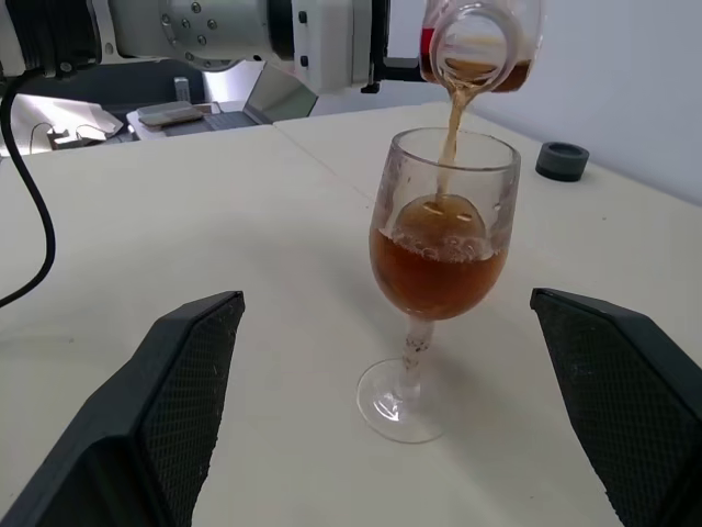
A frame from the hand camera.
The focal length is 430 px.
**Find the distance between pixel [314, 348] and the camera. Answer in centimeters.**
31.9 centimeters or so.

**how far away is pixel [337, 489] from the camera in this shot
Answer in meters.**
Pixel [337, 489] sits about 0.234 meters away.

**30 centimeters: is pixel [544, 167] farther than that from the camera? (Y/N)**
Y

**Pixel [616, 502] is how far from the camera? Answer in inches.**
About 2.8 inches from the camera.

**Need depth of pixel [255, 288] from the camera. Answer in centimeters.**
The camera is 37.4 centimeters from pixel [255, 288].

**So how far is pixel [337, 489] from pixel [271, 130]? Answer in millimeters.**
The distance is about 607 millimeters.

